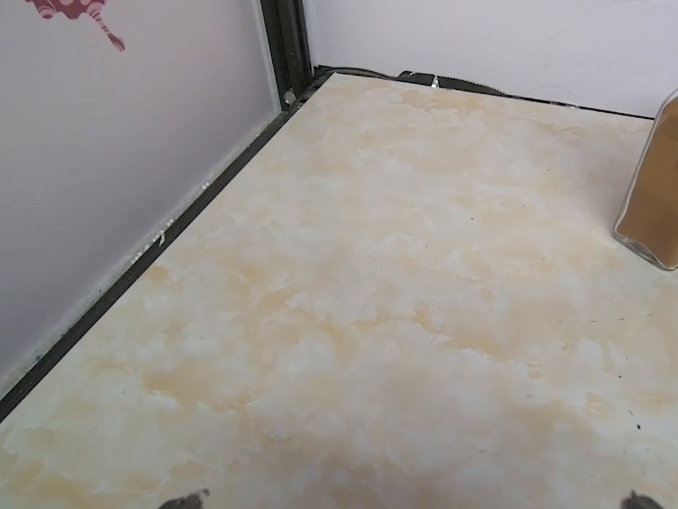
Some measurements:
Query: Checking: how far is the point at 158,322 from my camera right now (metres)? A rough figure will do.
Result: Its depth is about 0.24 metres.
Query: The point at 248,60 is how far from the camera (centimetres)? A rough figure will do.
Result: 43 centimetres from the camera.
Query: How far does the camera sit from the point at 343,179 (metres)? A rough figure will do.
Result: It's 0.31 metres away.
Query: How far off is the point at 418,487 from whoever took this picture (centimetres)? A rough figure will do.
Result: About 17 centimetres.
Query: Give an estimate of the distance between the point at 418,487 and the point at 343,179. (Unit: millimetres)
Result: Somewhere around 200 millimetres.
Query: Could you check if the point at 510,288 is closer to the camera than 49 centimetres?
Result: yes
